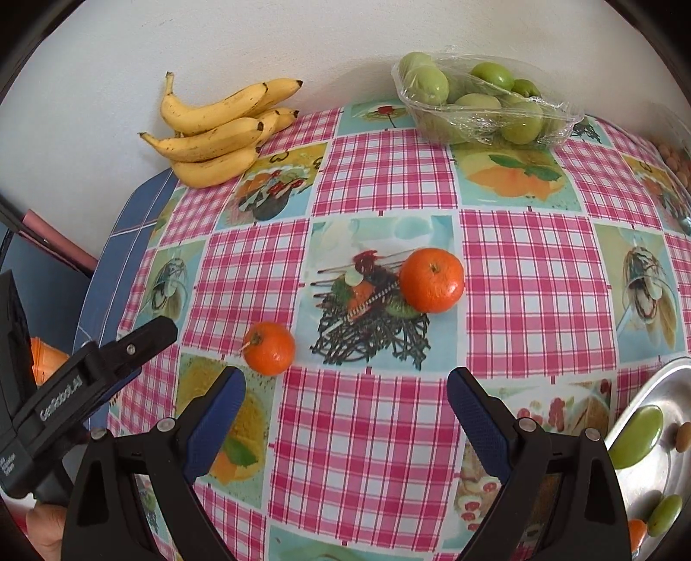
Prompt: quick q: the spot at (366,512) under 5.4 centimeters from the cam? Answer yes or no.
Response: no

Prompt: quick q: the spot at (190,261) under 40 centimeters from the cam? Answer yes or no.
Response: yes

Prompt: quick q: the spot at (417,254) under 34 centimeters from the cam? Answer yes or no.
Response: yes

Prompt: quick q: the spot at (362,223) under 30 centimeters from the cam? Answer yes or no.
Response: yes

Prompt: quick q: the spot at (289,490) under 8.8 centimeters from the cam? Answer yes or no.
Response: no

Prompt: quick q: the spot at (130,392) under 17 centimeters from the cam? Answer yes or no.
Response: no

